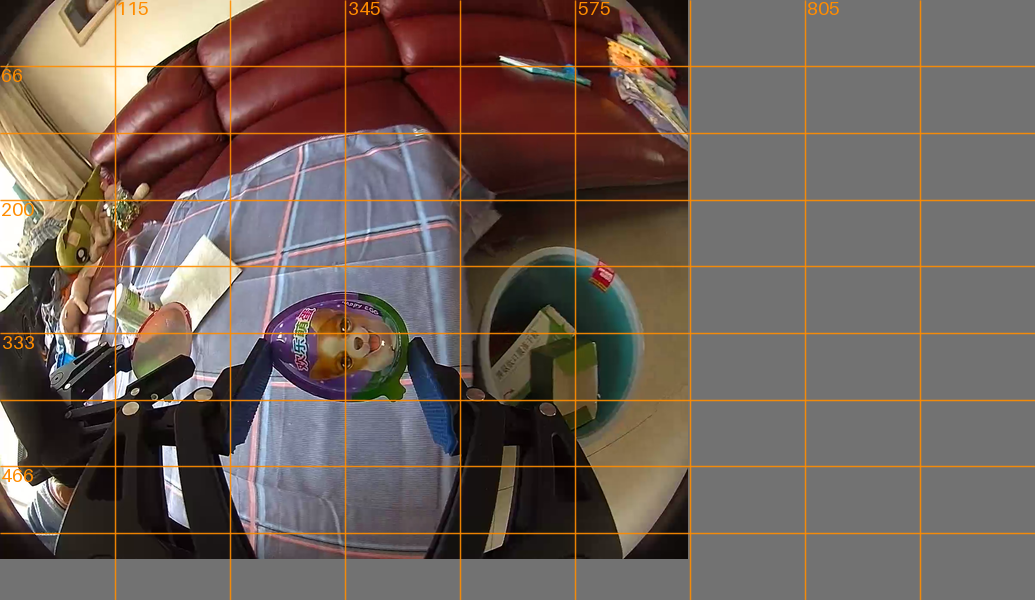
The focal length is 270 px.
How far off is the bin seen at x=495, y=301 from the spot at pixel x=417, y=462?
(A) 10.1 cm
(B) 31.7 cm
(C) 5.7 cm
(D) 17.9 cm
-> (D)
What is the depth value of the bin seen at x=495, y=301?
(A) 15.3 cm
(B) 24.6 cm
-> (B)
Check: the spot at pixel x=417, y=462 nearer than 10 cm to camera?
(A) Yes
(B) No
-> (B)
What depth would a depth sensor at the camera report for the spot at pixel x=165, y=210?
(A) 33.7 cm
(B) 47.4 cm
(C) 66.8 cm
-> (C)
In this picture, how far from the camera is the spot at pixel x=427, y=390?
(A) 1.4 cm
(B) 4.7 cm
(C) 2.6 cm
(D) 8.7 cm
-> (D)
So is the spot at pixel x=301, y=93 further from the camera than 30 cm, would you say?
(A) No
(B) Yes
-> (B)
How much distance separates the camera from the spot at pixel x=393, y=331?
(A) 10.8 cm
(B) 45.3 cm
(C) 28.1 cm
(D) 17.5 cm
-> (A)
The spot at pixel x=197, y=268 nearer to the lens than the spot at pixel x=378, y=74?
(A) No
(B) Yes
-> (B)
